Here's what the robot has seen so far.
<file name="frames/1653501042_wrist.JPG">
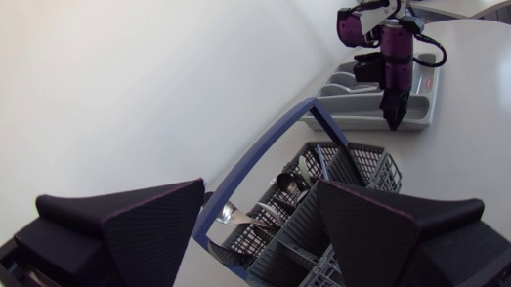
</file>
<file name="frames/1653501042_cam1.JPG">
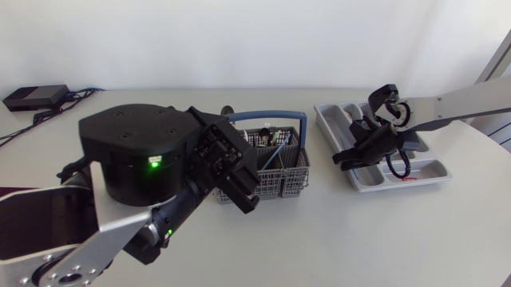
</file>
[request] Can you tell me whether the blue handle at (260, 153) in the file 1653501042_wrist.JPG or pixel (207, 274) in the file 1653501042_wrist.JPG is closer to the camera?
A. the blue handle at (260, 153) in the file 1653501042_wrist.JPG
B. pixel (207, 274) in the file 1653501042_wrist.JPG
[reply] A.
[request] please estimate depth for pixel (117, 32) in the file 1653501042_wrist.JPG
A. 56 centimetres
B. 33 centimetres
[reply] A.
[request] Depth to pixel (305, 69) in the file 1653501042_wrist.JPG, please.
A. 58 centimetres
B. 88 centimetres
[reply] B.
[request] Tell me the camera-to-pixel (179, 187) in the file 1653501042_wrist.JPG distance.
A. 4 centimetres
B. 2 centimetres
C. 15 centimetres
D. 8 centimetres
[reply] D.
